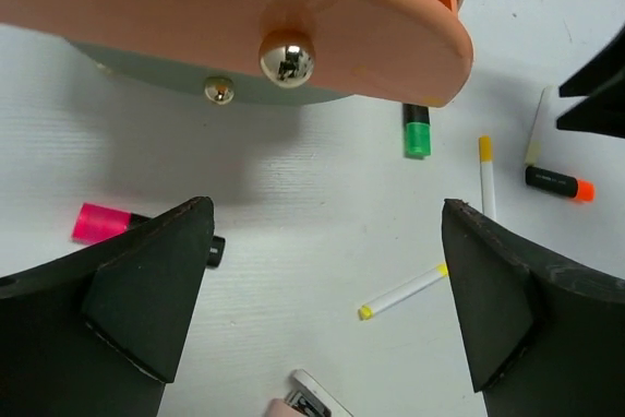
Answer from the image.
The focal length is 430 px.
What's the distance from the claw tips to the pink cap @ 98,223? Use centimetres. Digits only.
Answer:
22.3
